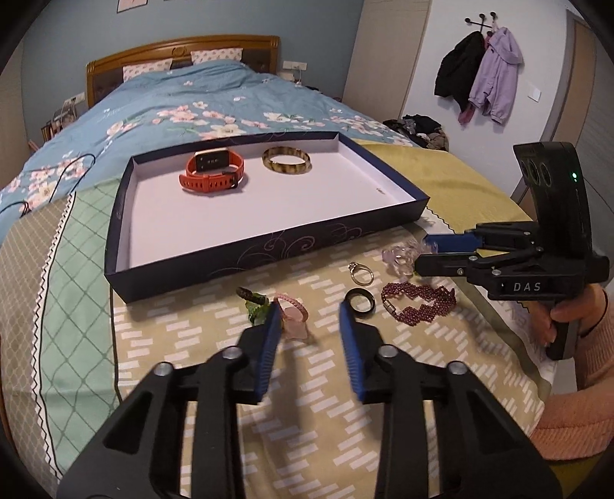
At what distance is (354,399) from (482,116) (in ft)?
5.927

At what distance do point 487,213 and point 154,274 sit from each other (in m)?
0.441

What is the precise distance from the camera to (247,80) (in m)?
1.344

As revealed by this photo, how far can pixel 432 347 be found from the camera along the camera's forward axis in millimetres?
143

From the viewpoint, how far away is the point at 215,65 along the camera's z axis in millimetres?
1293

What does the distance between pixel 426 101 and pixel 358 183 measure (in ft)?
6.031

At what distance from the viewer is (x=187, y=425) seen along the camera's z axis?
0.084 meters

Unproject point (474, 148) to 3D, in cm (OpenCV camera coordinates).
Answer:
(115.6, -69.5, 125.8)

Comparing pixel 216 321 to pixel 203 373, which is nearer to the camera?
pixel 203 373

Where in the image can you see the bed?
[215,96]

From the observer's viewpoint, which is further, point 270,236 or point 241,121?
point 241,121

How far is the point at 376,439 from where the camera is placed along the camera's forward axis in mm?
96

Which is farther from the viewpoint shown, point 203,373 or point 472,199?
point 472,199

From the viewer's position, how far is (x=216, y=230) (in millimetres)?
188

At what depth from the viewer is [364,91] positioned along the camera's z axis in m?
2.000

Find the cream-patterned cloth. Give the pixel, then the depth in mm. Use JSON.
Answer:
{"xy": [215, 341], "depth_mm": 125}

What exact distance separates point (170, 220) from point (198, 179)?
50 mm

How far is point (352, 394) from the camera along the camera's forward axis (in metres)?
0.116

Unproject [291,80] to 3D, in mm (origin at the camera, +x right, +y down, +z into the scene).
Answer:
(-178, -1676, 1937)
